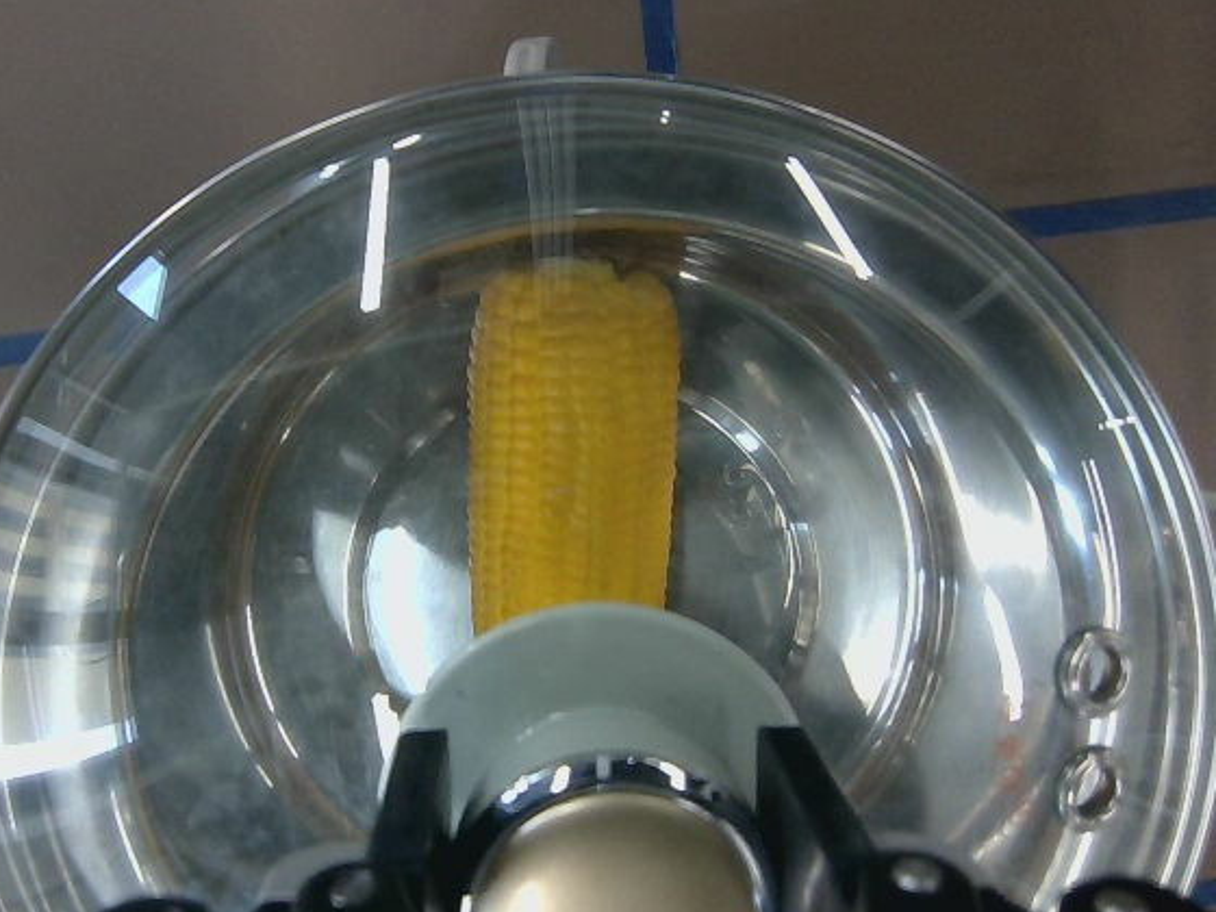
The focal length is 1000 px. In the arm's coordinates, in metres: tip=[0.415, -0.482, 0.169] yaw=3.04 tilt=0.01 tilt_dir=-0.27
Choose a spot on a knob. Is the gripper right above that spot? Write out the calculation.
Knob: at (617, 874)
Where the gripper would land: (602, 783)
Error right in the picture ≈ 0.001 m
Error up in the picture ≈ 0.001 m
Picture right, in the arm's axes = (cos(yaw), sin(yaw)) = (cos(3.04), sin(3.04)) = (-0.995, 0.101)
Picture up, in the arm's axes = (-sin(yaw), cos(yaw)) = (-0.101, -0.995)
Move = error right · picture right + error up · picture up = 0.001 · (-0.995, 0.101) + 0.001 · (-0.101, -0.995) = (-0.001, -0.001) m
Target = tip + move = (0.415, -0.482) + (-0.001, -0.001) = (0.414, -0.483) m
Length of the move = √((-0.001)² + (-0.001)²) = 0.001 m
Lined up (within 0.02 m)? 0.001 < 0.02, so yes
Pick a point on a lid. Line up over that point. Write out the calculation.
Lid: at (218, 546)
Where the gripper would land: (602, 783)
Error right in the picture ≈ -0.088 m
Error up in the picture ≈ 0.020 m
Picture right, in the arm's axes = (cos(yaw), sin(yaw)) = (cos(3.04), sin(3.04)) = (-0.995, 0.101)
Picture up, in the arm's axes = (-sin(yaw), cos(yaw)) = (-0.101, -0.995)
Move = error right · picture right + error up · picture up = -0.088 · (-0.995, 0.101) + 0.020 · (-0.101, -0.995) = (0.086, -0.029) m
Target = tip + move = (0.415, -0.482) + (0.086, -0.029) = (0.501, -0.511) m
Length of the move = √(0.086² + (-0.029)²) = 0.091 m
Lined up to begin with (within 0.02 m)? 0.091 ≥ 0.02, so no
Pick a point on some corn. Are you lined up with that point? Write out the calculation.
Corn: at (574, 433)
Where the gripper would land: (602, 783)
Error right in the picture ≈ -0.002 m
Error up in the picture ≈ 0.047 m
Picture right, in the arm's axes = (cos(yaw), sin(yaw)) = (cos(3.04), sin(3.04)) = (-0.995, 0.101)
Picture up, in the arm's axes = (-sin(yaw), cos(yaw)) = (-0.101, -0.995)
Move = error right · picture right + error up · picture up = -0.002 · (-0.995, 0.101) + 0.047 · (-0.101, -0.995) = (-0.003, -0.047) m
Target = tip + move = (0.415, -0.482) + (-0.003, -0.047) = (0.412, -0.529) m
Length of the move = √((-0.003)² + (-0.047)²) = 0.047 m
Lined up (within 0.02 m)? 0.047 ≥ 0.02, so no
